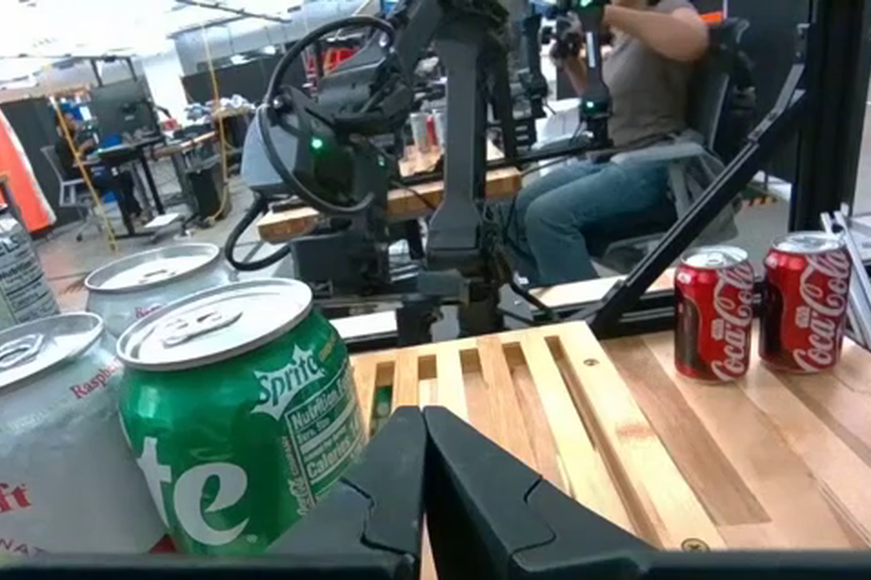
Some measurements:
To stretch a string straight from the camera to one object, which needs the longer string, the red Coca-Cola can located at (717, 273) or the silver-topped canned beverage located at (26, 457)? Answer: the red Coca-Cola can
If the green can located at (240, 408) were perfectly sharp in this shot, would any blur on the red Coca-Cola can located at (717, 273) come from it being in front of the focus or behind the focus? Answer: behind the focus
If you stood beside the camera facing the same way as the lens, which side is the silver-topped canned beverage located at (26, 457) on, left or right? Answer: left
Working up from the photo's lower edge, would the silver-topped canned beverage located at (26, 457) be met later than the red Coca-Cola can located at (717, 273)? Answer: no
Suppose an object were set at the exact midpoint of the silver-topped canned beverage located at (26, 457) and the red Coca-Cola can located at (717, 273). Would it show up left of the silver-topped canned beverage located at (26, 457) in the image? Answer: no
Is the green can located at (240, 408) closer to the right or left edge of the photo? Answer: left
